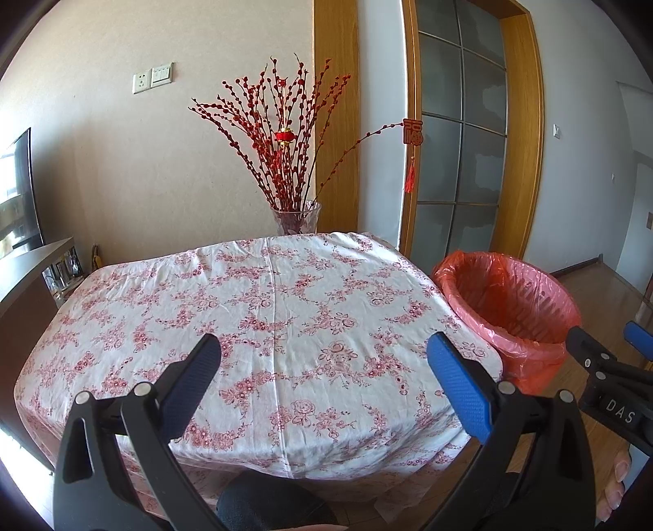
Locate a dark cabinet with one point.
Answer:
(29, 281)

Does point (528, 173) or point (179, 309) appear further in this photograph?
point (528, 173)

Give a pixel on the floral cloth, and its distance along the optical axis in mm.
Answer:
(261, 302), 335 mm

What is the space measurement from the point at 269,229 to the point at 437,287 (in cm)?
69.9

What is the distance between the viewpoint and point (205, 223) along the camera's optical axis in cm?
85.2

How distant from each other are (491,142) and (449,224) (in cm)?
63.8

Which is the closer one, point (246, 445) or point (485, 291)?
point (246, 445)

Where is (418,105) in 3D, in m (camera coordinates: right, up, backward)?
(0.360, 0.621, -0.770)

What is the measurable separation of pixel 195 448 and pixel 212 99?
91.9 centimetres

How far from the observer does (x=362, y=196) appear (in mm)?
926

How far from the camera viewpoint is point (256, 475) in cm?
18.9

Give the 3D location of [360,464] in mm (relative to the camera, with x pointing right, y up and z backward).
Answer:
(38, -209, -204)

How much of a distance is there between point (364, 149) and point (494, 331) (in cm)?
78.0

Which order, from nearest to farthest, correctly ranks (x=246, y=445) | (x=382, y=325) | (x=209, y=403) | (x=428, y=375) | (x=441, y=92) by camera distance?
(x=246, y=445) < (x=209, y=403) < (x=428, y=375) < (x=382, y=325) < (x=441, y=92)

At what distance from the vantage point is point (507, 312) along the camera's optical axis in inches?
17.29

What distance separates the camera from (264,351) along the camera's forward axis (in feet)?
0.83

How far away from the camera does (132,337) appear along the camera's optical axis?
0.817 ft

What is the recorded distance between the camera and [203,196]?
0.80m

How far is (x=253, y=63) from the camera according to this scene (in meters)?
0.62
